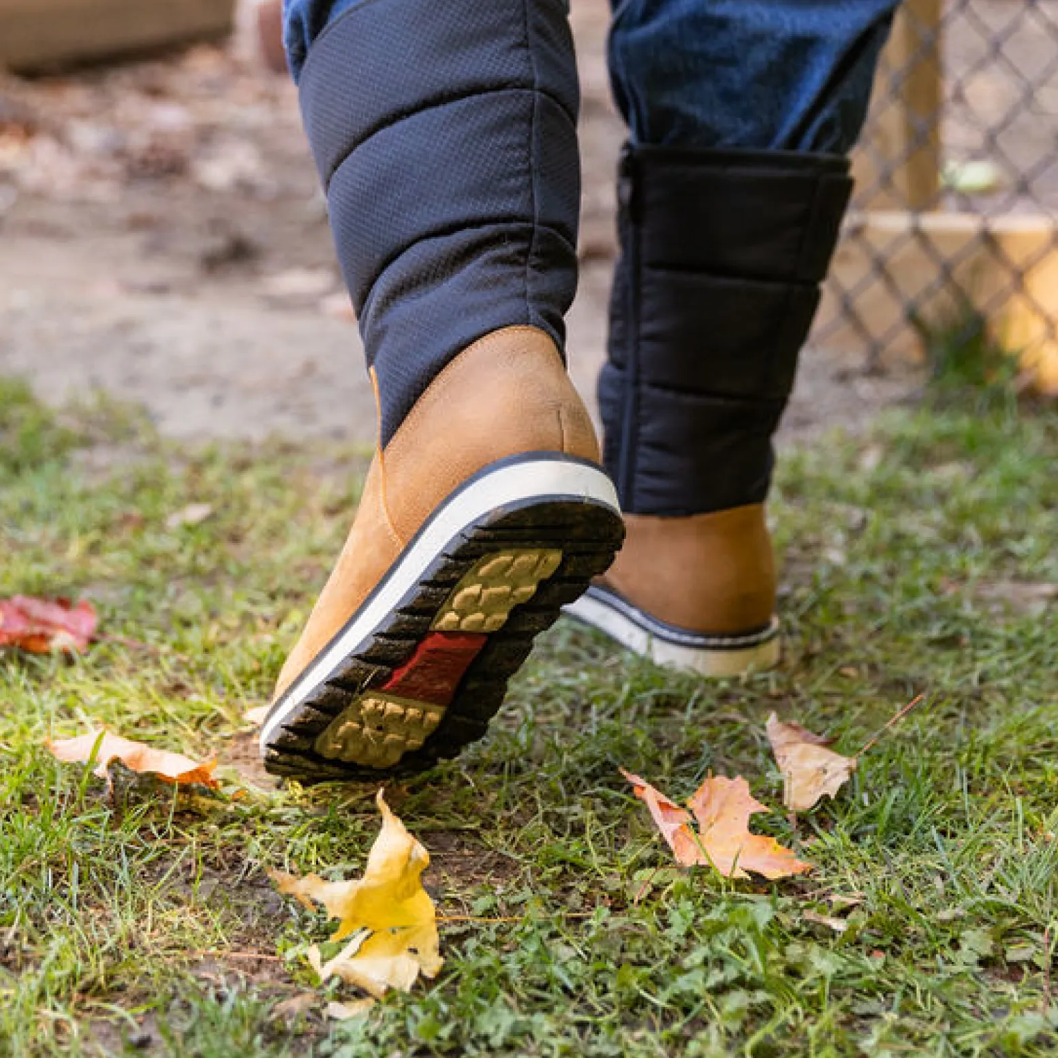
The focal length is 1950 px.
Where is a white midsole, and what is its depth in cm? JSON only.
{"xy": [438, 539], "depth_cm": 94.6}
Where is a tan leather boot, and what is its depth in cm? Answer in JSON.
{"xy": [447, 568], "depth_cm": 93.6}
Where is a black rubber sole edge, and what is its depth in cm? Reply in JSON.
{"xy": [417, 617], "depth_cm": 95.5}
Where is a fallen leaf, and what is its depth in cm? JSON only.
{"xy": [378, 913], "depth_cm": 93.5}
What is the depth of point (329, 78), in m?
0.990
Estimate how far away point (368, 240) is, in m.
0.994
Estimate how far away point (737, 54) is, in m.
1.171
